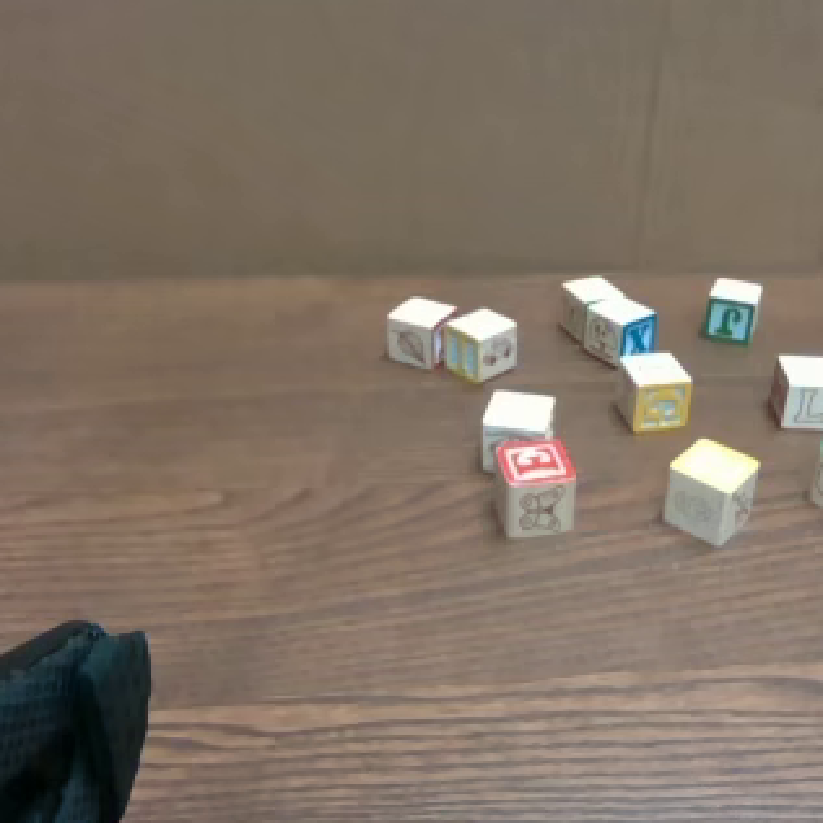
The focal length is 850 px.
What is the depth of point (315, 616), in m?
0.326
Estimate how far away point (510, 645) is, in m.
0.319
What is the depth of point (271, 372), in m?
0.491
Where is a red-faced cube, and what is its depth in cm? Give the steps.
Location: (533, 463)
Edges: (536, 442), (536, 536)
Size in pixels = 536 - 442 = 94 px
Real size: about 4.1 cm
Distance from the camera = focal length * real size / size in pixels = 850 * 4.1 / 94 = 37.1 cm
